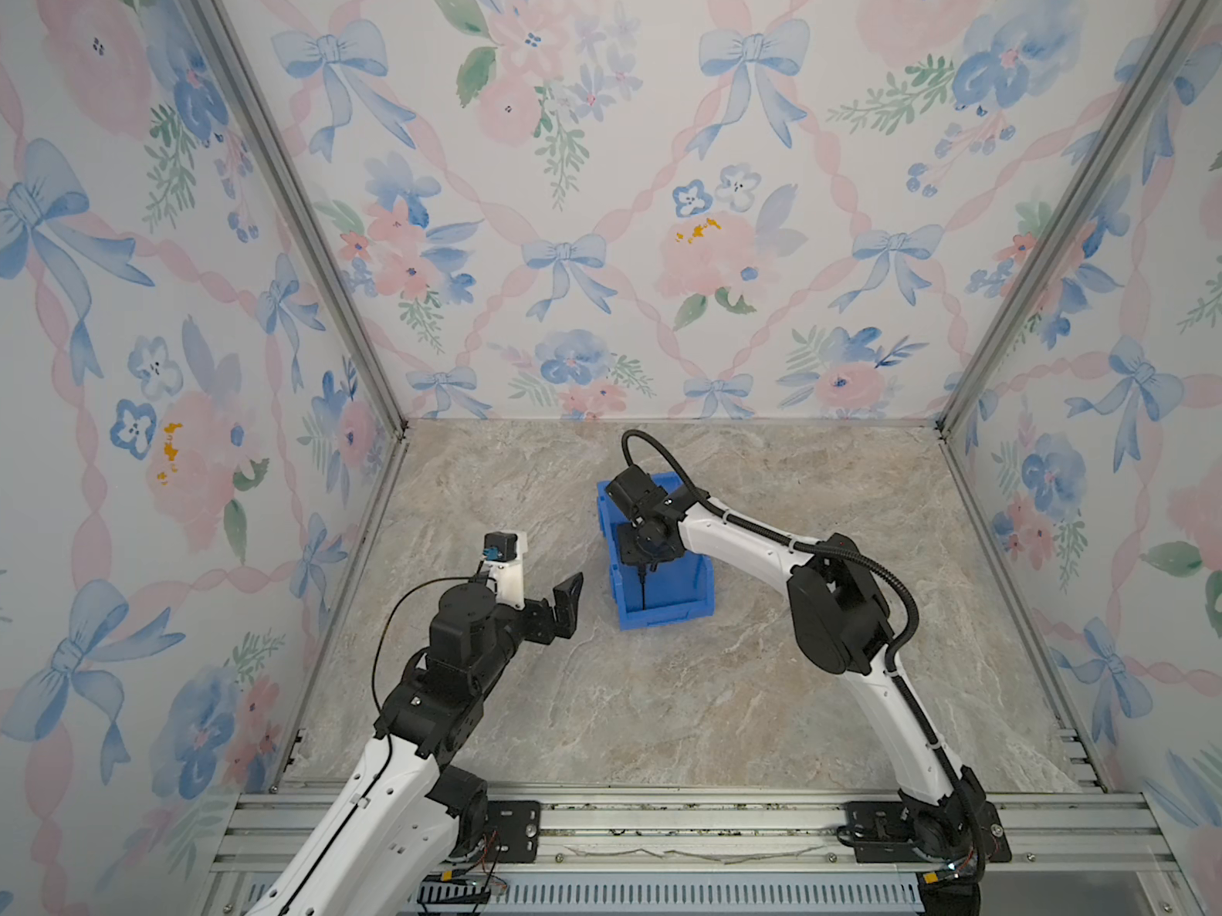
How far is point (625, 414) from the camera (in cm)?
124.2
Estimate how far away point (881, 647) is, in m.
0.626
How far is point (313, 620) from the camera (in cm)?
96.2
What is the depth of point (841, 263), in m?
0.986
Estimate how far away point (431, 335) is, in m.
1.096
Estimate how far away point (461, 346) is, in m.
1.115
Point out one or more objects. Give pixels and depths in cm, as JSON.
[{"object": "aluminium base rail", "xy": [583, 831], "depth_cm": 76.9}]
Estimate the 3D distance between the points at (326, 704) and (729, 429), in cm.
87.2
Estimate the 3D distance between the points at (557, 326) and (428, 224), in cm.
26.9
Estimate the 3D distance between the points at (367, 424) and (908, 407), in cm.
113.0
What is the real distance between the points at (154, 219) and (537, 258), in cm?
50.6
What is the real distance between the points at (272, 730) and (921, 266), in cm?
127.0
